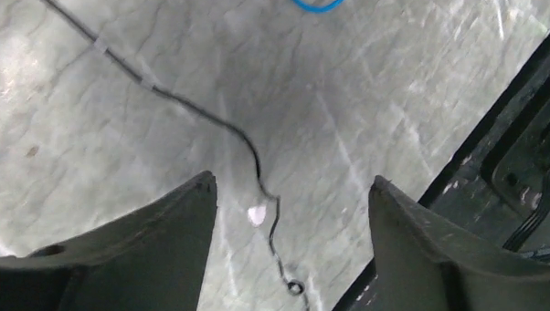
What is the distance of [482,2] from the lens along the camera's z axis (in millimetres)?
172

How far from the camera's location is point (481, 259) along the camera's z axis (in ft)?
0.228

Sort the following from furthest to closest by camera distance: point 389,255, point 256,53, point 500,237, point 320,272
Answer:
point 500,237 → point 320,272 → point 256,53 → point 389,255

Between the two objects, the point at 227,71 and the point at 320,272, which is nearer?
the point at 227,71

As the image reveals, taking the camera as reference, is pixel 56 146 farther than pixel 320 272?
No

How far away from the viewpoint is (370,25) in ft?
0.519

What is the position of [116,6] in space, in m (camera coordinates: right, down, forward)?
(-0.050, -0.048, 0.127)

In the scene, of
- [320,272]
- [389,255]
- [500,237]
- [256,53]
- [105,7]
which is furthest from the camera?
[500,237]

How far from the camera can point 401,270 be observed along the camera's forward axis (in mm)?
90

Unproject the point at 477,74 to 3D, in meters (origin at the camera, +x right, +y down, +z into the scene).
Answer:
(0.101, -0.040, 0.186)

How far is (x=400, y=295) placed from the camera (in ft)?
0.302

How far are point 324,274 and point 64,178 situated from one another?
0.124 m

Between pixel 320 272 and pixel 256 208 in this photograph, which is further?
pixel 320 272

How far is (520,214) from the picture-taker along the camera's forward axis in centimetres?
22.8

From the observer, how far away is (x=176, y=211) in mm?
105

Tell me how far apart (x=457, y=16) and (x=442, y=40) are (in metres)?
0.013

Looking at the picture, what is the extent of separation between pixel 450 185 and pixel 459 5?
0.306ft

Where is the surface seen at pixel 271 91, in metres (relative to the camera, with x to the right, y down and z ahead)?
(-0.001, -0.025, 0.155)

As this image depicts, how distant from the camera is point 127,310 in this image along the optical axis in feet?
0.254

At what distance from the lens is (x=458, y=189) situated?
209 millimetres

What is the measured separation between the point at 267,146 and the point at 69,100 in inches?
2.83

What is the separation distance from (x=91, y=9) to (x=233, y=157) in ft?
0.232

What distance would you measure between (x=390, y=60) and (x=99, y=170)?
12.4cm
